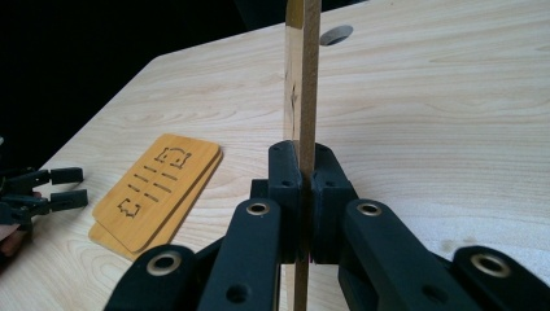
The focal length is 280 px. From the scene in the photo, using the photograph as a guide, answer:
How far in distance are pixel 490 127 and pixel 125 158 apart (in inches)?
17.39

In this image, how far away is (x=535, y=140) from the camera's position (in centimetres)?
18.2

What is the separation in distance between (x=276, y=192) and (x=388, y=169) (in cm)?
16.0

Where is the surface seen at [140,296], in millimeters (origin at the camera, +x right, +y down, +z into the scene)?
(-23, 25, 49)

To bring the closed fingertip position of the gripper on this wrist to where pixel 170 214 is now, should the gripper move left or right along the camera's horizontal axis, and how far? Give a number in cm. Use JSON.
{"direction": "left", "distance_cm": 11.3}

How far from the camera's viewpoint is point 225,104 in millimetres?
397

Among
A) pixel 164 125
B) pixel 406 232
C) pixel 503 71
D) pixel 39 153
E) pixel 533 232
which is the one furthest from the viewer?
pixel 39 153

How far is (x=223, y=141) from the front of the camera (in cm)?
33.7

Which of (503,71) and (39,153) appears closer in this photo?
(503,71)

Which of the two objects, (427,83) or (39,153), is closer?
(427,83)

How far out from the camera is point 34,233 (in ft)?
1.291

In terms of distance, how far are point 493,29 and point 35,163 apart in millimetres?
1216

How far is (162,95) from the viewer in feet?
1.723

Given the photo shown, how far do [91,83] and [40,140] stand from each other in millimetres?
261

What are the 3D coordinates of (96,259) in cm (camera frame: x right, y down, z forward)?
(-18.8, 11.0, 29.7)

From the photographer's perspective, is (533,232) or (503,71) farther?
(503,71)

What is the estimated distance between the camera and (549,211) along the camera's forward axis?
15.5cm

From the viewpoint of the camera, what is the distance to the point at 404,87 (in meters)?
0.265

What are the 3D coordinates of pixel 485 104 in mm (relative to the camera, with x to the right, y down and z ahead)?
(163, -40, 214)

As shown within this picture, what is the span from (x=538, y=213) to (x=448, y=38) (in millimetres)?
200

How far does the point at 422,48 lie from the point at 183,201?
0.294 meters

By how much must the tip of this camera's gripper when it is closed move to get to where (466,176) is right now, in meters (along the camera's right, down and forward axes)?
(0.119, 0.006, 0.073)

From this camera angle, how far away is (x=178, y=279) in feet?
0.174

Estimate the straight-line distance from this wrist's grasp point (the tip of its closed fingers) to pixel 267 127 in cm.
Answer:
20.9

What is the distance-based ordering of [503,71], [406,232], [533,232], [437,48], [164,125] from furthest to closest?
1. [164,125]
2. [437,48]
3. [503,71]
4. [533,232]
5. [406,232]

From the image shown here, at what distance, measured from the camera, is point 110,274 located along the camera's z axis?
27.2 centimetres

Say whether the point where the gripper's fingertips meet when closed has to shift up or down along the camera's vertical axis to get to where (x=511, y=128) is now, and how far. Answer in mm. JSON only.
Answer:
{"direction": "up", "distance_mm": 27}
